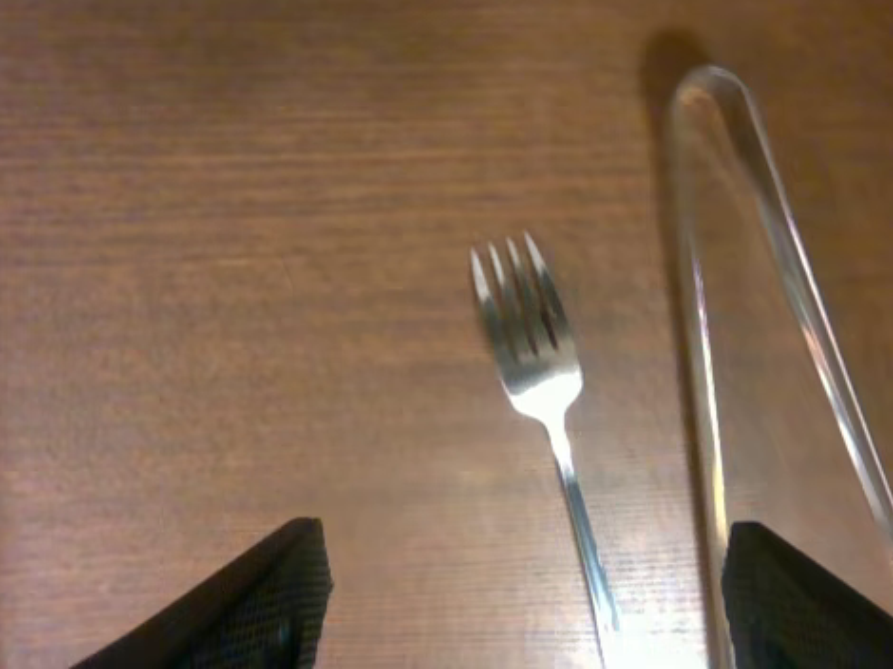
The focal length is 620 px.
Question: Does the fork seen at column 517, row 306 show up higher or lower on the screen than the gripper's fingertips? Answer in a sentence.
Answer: The fork seen at column 517, row 306 is higher in the picture.

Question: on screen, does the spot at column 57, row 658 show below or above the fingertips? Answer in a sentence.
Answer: In the camera image, the spot at column 57, row 658 is below the fingertips.

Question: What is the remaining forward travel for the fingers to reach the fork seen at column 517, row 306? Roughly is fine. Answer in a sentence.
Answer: The fork lies ahead of the gripper tips, along the gripper axis, by 0.11 metres.

